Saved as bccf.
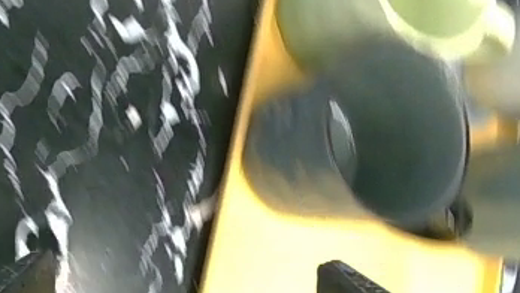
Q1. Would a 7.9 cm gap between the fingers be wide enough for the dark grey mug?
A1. No.

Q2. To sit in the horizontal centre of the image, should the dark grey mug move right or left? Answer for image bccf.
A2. left

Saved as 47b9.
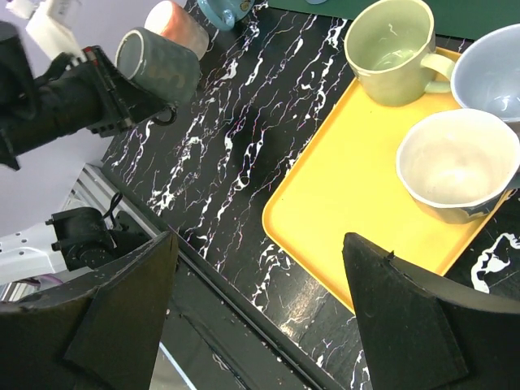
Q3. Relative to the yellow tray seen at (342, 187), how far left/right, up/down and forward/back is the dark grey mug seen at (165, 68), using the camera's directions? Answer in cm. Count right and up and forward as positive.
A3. [-23.1, 15.9, 1.9]

